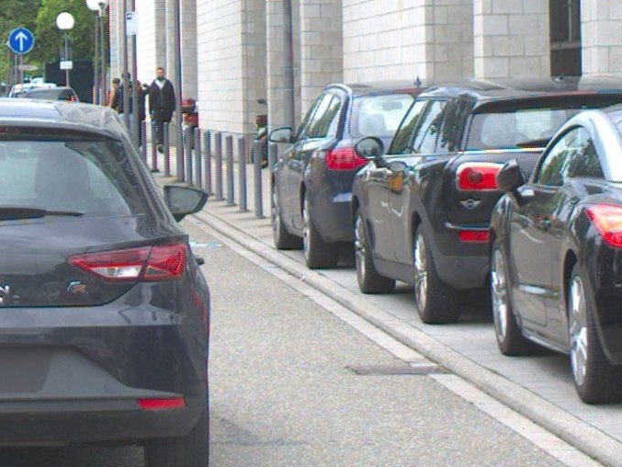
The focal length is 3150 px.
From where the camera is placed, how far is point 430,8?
1398 inches

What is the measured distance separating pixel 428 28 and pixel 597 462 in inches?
908

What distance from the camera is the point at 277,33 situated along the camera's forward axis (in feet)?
186

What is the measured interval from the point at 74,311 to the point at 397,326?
9.22 m

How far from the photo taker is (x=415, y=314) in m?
20.0

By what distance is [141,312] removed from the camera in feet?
34.8

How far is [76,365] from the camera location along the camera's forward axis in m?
10.6

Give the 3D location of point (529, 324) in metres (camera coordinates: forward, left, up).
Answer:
(17.12, -1.18, -0.49)

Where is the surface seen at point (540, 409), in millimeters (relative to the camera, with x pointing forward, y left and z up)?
(14722, -1060, -805)

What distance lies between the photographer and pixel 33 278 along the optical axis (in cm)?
1056

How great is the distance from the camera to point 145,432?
1067 centimetres

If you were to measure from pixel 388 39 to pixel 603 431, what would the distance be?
2596cm

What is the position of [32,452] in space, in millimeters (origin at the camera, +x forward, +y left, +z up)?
(10598, 937, -734)

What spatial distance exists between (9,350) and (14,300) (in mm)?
223

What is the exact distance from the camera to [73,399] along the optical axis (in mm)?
10551

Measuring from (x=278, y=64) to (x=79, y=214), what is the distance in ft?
152

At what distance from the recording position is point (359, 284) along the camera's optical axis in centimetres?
2299
